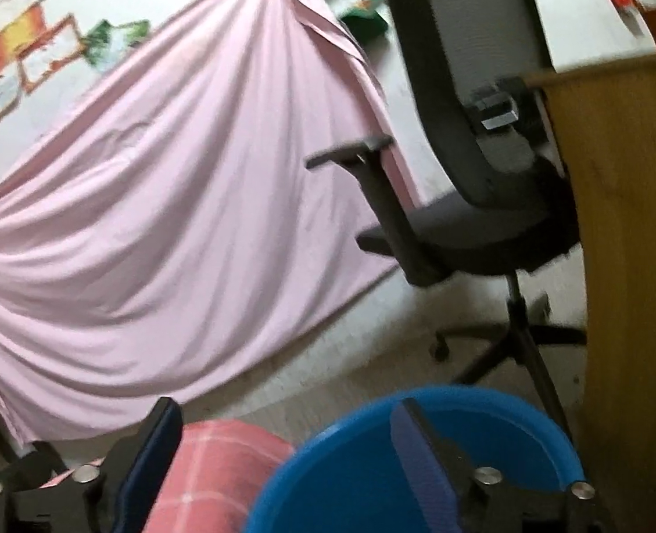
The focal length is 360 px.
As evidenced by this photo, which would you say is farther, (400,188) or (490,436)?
(400,188)

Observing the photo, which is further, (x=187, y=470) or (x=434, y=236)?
(x=434, y=236)

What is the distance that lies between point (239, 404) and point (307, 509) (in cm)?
96.4

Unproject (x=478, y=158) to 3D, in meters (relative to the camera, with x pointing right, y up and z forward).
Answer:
(0.209, 0.152, 0.448)

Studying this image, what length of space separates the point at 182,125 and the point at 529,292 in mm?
1277

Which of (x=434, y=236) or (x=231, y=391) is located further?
(x=231, y=391)

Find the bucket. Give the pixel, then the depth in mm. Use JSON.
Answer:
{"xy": [303, 525], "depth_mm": 263}

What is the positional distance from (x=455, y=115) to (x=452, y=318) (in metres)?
0.920

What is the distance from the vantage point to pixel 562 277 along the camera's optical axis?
1139 mm

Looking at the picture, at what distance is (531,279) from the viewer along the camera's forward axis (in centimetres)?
122.4

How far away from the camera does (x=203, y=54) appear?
88.5cm

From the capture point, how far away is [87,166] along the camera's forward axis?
0.869 m

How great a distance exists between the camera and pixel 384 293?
3.836 feet

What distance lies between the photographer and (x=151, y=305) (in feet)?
3.258

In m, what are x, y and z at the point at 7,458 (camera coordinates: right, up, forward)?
(-1.469, -0.856, 0.956)

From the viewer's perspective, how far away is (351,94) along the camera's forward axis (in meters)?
1.011

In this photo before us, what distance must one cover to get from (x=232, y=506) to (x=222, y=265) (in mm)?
846

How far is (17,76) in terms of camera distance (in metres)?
0.771
